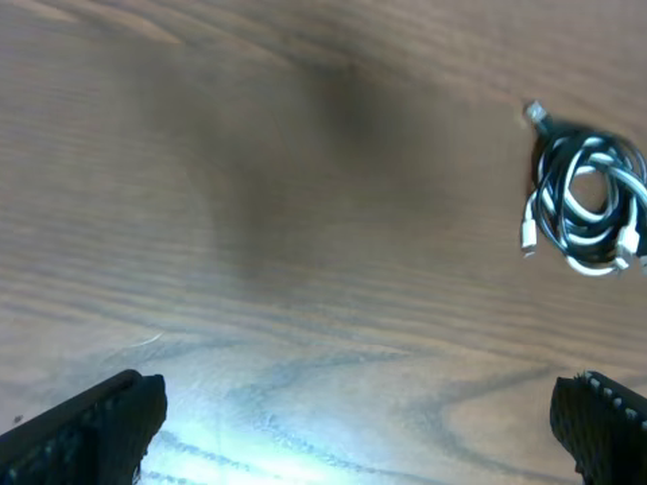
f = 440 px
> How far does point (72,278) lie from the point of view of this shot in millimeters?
263 mm
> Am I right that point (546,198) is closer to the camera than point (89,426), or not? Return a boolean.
false
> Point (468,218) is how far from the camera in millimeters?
295 mm
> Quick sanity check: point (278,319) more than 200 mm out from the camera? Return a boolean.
true
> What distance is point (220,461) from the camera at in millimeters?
259 mm
